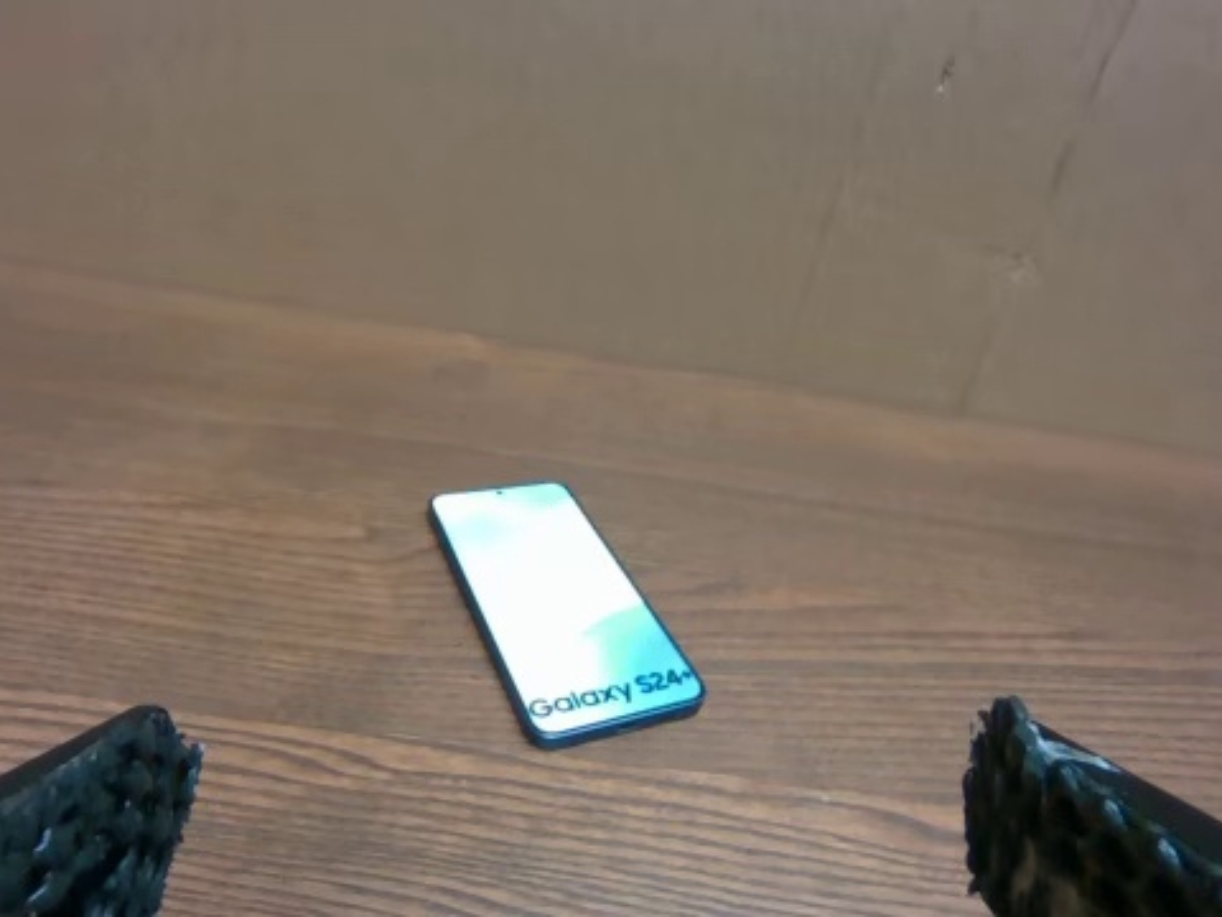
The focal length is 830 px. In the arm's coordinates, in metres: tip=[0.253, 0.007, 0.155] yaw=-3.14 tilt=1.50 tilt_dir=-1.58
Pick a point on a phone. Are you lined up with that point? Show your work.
Phone: pixel (602, 678)
Where the gripper would land if lowered vertically: below the picture
Error right in the picture ≈ 0.033 m
Error up in the picture ≈ 0.174 m
Picture right, in the arm's axes = (cos(yaw), sin(yaw)) = (cos(-3.14), sin(-3.14)) = (-1.000, -0.002)
Picture up, in the arm's axes = (-sin(yaw), cos(yaw)) = (0.002, -1.000)
Move = error right * picture right + error up * picture up = 0.033 * (-1.000, -0.002) + 0.174 * (0.002, -1.000) = (-0.033, -0.174) m
Goal = tip + move = (0.253, 0.007) + (-0.033, -0.174) = (0.220, -0.167) m
Distance to move = sqrt((-0.033)^2 + (-0.174)^2) = 0.177 m
Lined up (within 0.02 m)? 0.177 >= 0.02, so no
